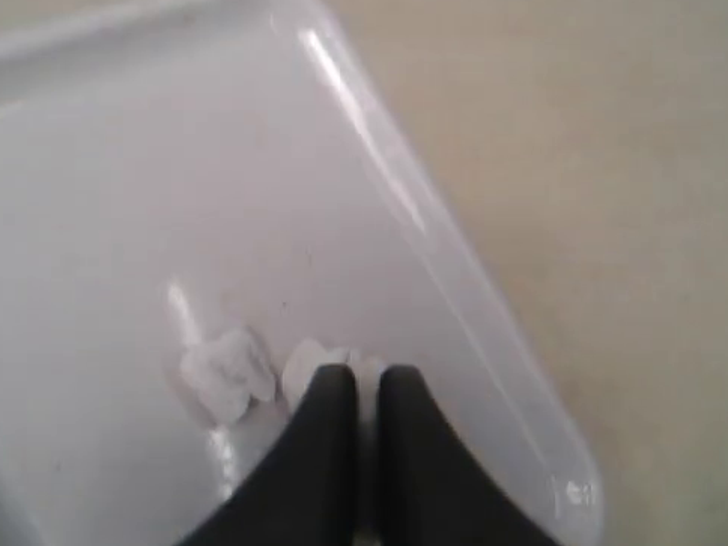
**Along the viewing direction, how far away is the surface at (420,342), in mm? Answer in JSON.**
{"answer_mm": 277}

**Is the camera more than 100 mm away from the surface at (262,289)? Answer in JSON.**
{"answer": true}

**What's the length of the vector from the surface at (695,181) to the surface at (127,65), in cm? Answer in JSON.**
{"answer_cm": 34}

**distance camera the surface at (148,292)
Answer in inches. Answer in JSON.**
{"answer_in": 9}

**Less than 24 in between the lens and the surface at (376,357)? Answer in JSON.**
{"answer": true}

